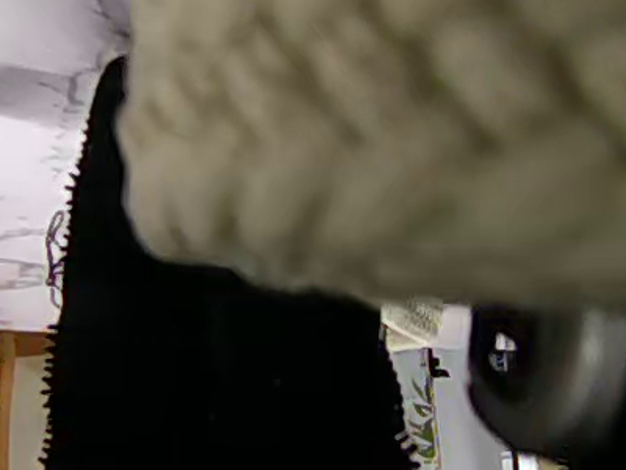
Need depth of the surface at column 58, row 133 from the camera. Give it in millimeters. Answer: 151
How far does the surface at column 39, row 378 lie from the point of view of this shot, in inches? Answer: 31.3
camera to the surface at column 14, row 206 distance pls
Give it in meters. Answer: 0.202
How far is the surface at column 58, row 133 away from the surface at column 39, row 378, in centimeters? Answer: 69.2
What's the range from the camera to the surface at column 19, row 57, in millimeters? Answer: 117
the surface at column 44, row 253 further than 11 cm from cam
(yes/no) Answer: Yes
